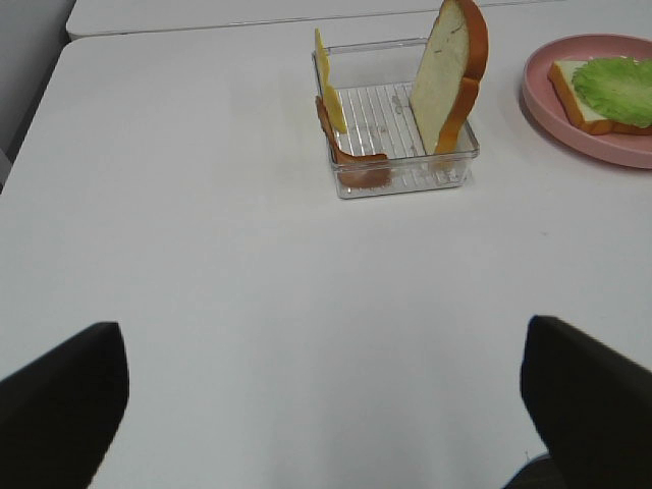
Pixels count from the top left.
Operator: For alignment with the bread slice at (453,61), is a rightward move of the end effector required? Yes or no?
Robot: yes
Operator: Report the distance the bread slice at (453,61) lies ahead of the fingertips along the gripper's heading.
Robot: Roughly 364 mm ahead of the tips.
